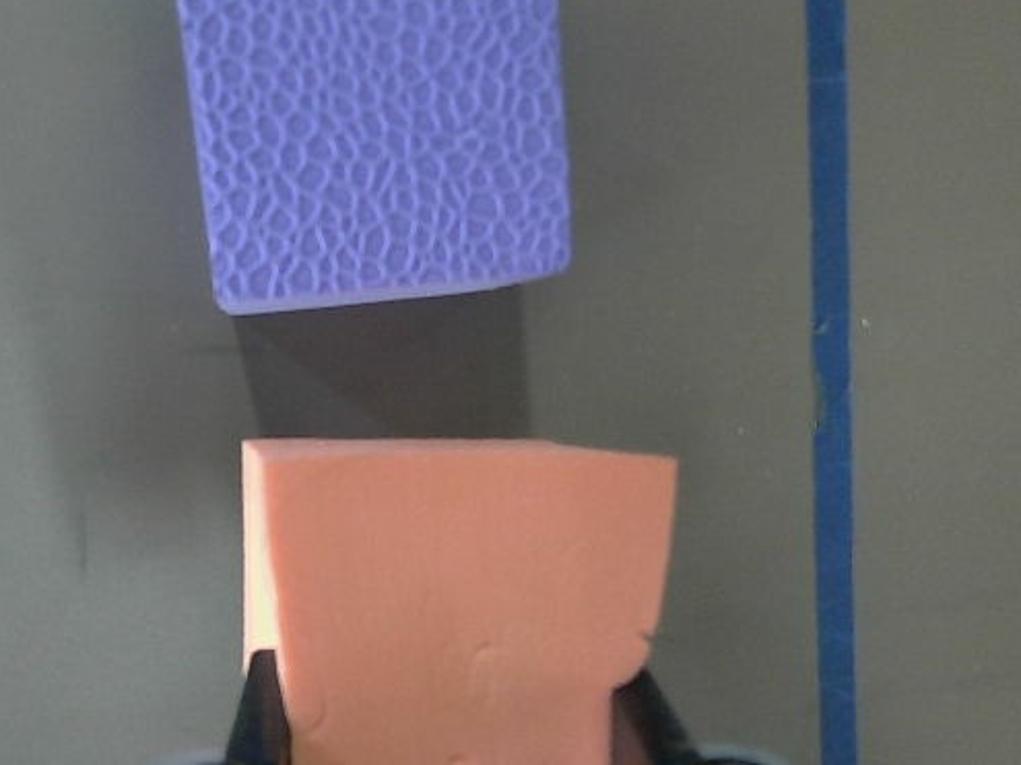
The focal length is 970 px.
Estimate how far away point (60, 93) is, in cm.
20.4
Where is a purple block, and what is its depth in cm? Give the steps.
Location: (382, 137)
Edges: (197, 144), (563, 119)
Apparent size = √((563 - 197)² + (144 - 119)²) = 367 px
True size ≈ 5.8 cm
Distance from the camera = focal length · true size / apparent size = 970 · 5.8 / 367 = 15.3 cm
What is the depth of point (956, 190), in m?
0.234
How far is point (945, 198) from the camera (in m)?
0.233
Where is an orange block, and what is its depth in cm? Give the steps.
Location: (454, 596)
Edges: (281, 676), (632, 676)
Apparent size = 632 - 281 = 351 px
True size ≈ 5.0 cm
Distance from the camera = focal length · true size / apparent size = 970 · 5.0 / 351 = 13.8 cm
